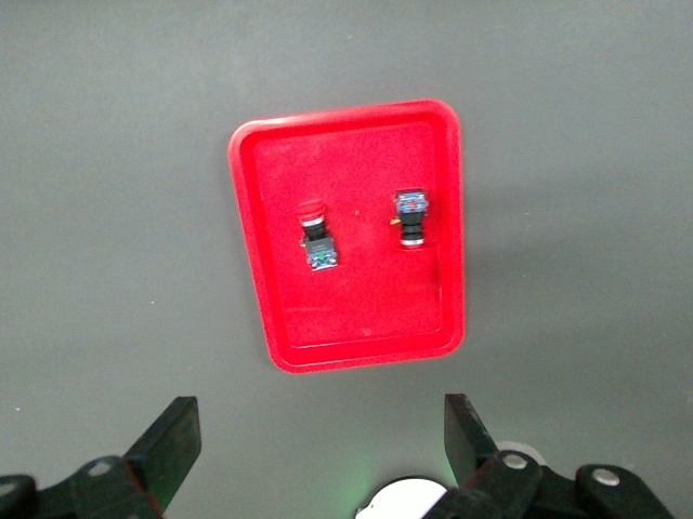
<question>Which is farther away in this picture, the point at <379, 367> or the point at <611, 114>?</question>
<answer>point at <379, 367></answer>
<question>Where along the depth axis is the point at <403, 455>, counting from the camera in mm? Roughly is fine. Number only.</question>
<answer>668</answer>
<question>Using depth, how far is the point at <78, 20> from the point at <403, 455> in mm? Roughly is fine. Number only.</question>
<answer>719</answer>
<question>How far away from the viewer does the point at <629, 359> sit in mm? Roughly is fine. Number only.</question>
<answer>622</answer>
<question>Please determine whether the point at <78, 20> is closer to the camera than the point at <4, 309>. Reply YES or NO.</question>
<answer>YES.</answer>
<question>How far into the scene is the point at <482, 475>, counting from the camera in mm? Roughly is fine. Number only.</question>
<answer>101</answer>
